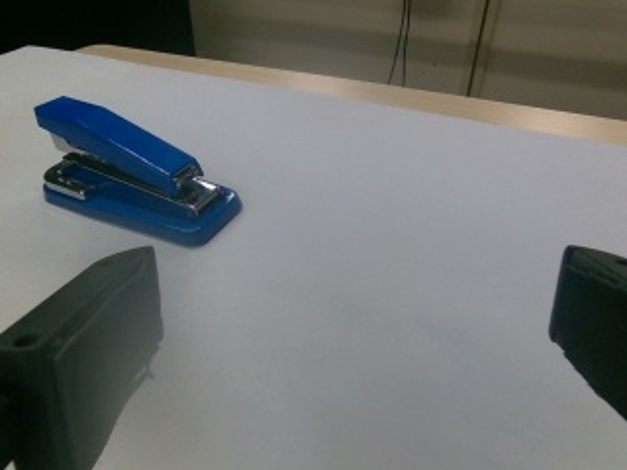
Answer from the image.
[request] Depth of the blue stapler from the viewer? Report lengths in inches. Roughly is fine.
[reply] about 10 in
[request] How wide is the blue stapler, for grasping purposes? Report lengths in inches. Roughly is fine.
[reply] about 2 in
